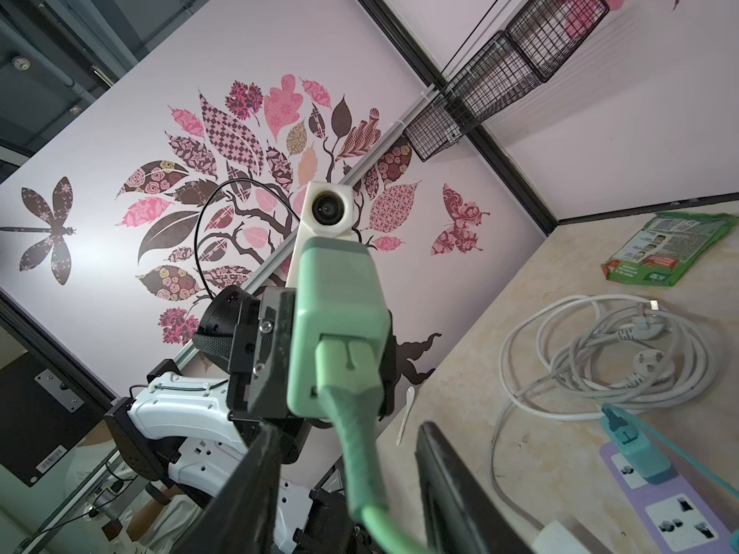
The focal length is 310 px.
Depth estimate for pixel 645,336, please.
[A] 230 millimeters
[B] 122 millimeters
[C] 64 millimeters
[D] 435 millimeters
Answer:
D
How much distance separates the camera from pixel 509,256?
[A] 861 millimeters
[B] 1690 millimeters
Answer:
A
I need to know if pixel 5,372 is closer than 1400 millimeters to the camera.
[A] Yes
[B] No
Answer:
A
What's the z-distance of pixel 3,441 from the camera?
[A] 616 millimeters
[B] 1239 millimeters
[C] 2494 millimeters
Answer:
A
